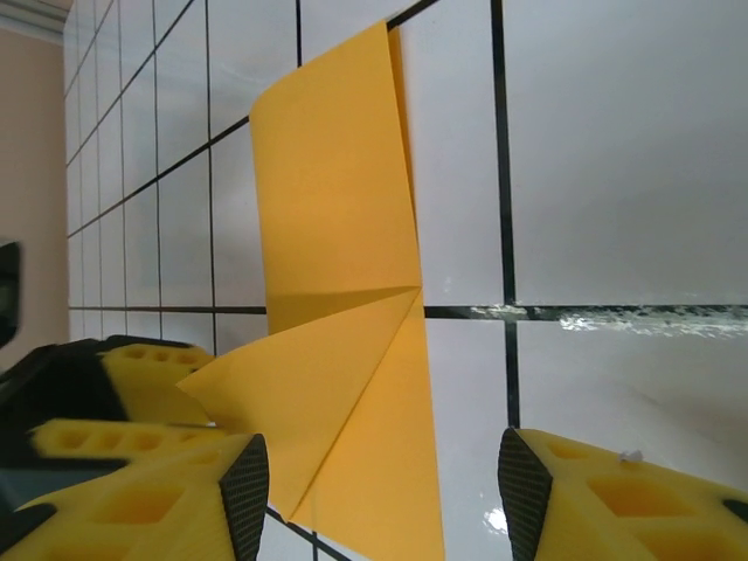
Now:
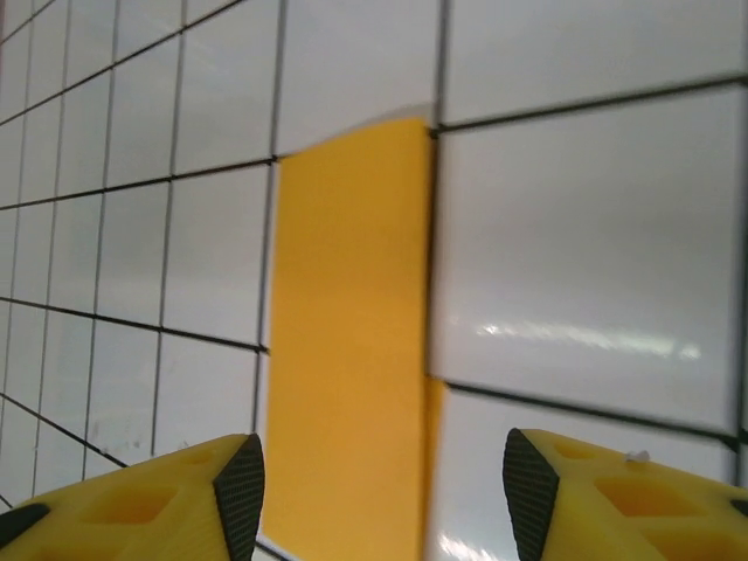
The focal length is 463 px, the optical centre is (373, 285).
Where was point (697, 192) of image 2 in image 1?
[463, 81]
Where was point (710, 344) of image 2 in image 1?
[483, 223]
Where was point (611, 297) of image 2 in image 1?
[416, 199]
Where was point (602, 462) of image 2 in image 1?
on the gripper
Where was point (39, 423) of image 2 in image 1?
hidden
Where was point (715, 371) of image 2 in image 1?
[489, 248]
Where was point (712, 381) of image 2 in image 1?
[487, 259]
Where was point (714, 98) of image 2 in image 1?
out of view
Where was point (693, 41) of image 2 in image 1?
out of view
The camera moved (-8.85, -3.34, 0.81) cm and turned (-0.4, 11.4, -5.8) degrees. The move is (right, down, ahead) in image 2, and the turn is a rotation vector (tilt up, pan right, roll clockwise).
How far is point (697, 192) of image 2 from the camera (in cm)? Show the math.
Same point in image 1: (463, 81)
Lens distortion: small
Corrected for the turn = (463, 81) rotated by (0.4, -11.4, 5.8) degrees = (390, 87)
Shift in x = 390 − 697 = -307 px
Pixels from centre = 390 − 373 = 17 px
Depth = (focal length × move right − pixels from centre × move ahead) / shift = (463 × (-8.85) − 17 × 0.81) / (-307) = (-4097.55 − 13.77) / (-307) = -4111.32 / (-307) = 13.4 cm
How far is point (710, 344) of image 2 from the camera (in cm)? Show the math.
Same point in image 1: (483, 223)
Lens distortion: small
Corrected for the turn = (483, 223) rotated by (0.4, -11.4, 5.8) degrees = (395, 228)
Shift in x = 395 − 710 = -315 px
Pixels from centre = 395 − 373 = 22 px
Depth = (focal length × move right − pixels from centre × move ahead) / shift = (463 × (-8.85) − 22 × 0.81) / (-315) = (-4097.55 − 17.82) / (-315) = -4115.37 / (-315) = 13.1 cm
